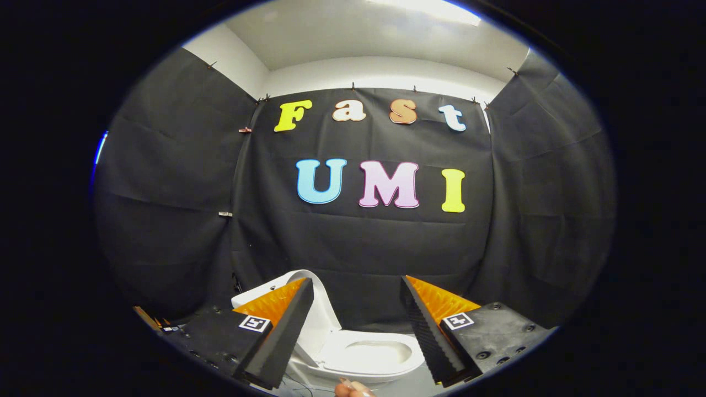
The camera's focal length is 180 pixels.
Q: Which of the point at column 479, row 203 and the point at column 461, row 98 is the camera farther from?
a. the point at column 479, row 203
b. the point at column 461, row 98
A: b.
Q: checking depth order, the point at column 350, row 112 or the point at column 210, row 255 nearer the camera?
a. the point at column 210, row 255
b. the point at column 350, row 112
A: a.
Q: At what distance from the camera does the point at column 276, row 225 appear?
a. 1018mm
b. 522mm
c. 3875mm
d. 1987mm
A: a.
